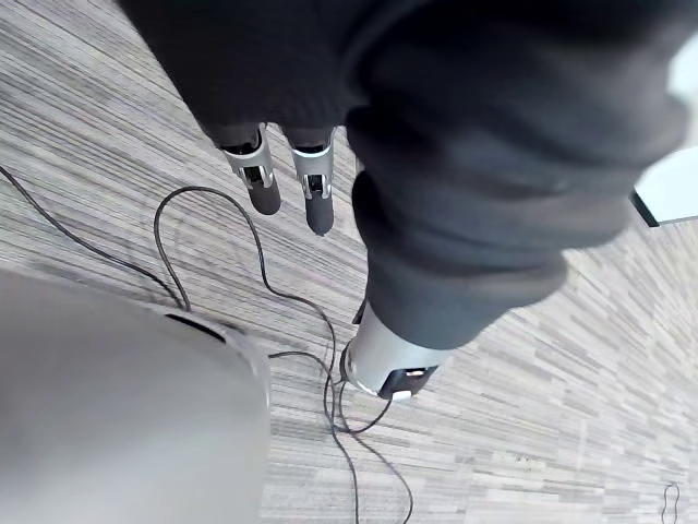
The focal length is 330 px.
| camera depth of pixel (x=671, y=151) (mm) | 63 |
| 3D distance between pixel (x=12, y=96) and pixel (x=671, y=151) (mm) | 662 |
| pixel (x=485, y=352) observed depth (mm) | 938 |
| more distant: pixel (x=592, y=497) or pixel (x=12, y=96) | pixel (x=592, y=497) |
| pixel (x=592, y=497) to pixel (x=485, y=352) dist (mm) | 876 |
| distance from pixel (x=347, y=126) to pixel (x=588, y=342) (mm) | 1535 |
